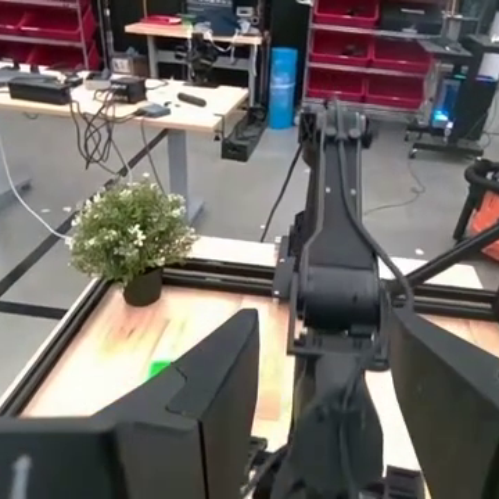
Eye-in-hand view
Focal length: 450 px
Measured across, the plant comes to 189 mm.
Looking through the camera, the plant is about 673 mm away.
